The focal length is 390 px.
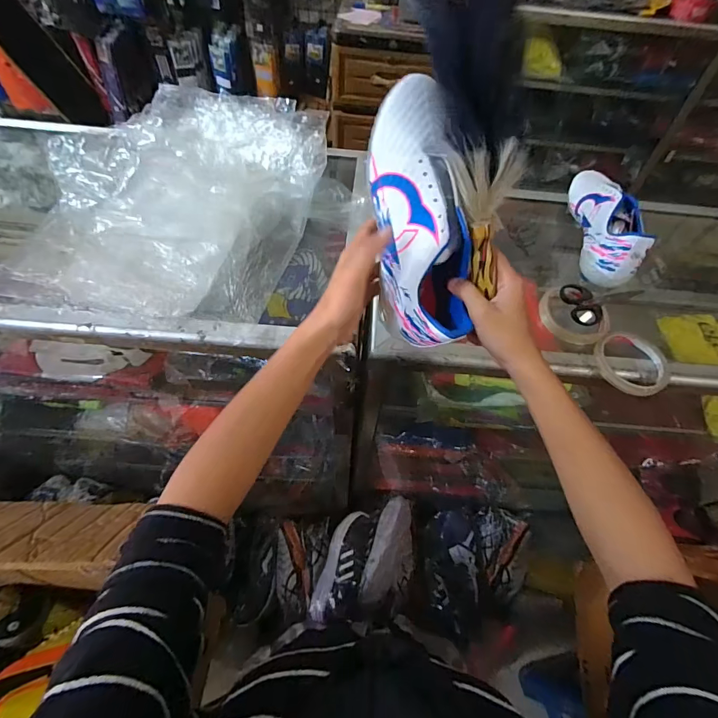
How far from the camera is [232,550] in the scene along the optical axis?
1.156 metres

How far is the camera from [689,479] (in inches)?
41.07

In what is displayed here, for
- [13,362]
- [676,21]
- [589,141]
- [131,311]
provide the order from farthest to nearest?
[589,141] → [676,21] → [13,362] → [131,311]

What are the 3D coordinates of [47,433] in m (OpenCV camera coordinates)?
(-0.777, 0.181, 1.024)

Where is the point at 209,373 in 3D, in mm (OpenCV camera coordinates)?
(-221, 18, 594)

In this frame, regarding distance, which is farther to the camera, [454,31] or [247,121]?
[247,121]

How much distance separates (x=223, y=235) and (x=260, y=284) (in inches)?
3.36

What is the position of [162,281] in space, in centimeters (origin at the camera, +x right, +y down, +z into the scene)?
(-23.2, -9.3, 46.7)

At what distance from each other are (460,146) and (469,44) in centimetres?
7.4

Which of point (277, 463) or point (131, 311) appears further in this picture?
point (277, 463)

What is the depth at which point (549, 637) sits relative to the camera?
1135 mm

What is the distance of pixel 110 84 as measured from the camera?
1.664 metres

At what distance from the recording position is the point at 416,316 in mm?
362

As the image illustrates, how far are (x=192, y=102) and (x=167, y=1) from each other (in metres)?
1.383

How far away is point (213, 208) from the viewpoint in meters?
0.531

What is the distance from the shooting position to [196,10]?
1498 mm

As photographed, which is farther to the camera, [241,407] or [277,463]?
[277,463]

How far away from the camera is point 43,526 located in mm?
655

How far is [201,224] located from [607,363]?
0.550 metres

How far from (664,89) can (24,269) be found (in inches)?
82.82

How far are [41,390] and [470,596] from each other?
42.99 inches

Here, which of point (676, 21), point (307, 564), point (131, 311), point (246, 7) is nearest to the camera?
point (131, 311)

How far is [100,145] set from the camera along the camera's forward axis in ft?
1.930
